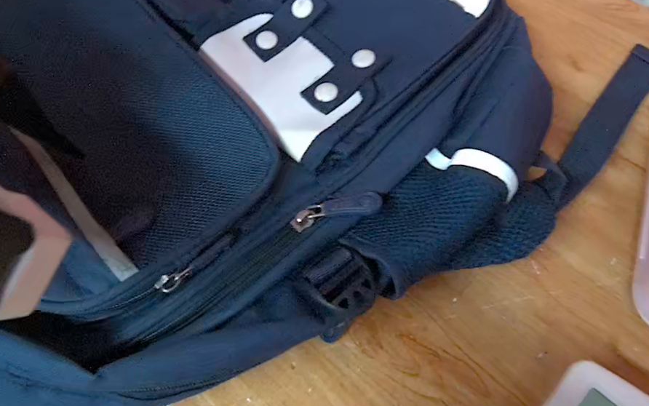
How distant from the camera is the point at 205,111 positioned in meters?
0.276

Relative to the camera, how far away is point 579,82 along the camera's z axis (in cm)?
37.5

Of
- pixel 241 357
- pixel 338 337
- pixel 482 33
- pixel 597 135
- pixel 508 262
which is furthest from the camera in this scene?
pixel 597 135

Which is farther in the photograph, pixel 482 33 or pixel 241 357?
pixel 482 33

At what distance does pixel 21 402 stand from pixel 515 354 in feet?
0.837

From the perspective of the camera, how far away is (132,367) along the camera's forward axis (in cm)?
21.9

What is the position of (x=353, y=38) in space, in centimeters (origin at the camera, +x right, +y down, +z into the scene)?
(1.7, -10.2, 31.9)

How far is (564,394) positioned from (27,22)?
37.5 centimetres

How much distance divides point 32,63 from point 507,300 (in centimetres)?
32.1

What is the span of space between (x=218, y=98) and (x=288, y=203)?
0.238 feet

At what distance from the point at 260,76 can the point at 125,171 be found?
102 millimetres

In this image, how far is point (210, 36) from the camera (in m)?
0.323

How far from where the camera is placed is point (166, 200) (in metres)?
0.251

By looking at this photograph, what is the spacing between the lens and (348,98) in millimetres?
297

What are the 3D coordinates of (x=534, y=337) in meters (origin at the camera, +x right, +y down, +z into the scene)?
(0.116, 0.069, 0.292)

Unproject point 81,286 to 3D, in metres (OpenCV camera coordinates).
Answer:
(-0.112, 0.035, 0.217)

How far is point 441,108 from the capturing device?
0.974 ft

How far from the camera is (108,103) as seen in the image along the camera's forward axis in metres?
0.277

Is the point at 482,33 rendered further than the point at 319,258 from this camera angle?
Yes

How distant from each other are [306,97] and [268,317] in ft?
0.418

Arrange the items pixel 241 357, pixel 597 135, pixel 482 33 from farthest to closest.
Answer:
pixel 597 135, pixel 482 33, pixel 241 357

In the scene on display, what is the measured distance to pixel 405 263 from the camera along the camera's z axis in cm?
24.2

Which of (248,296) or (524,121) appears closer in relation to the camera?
(248,296)
